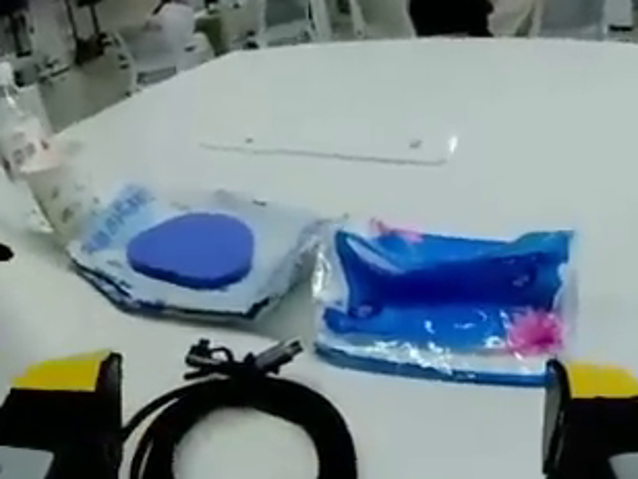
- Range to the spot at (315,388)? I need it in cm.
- ~20.8 cm
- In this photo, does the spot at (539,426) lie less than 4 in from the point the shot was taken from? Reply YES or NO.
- NO
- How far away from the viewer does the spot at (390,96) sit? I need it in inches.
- ~21.9 in
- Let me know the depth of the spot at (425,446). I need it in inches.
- ~6.7 in
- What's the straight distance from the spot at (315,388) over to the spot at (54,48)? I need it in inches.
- ~218.2 in
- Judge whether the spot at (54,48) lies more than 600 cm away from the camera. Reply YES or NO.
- NO
